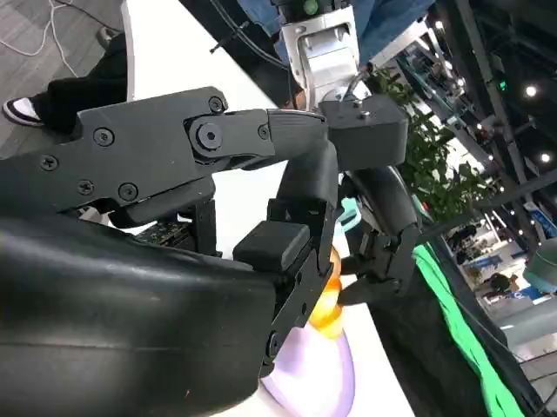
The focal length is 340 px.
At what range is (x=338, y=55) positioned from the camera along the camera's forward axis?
0.275m

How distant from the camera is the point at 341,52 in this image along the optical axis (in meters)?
0.275

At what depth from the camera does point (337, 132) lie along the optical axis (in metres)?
0.237
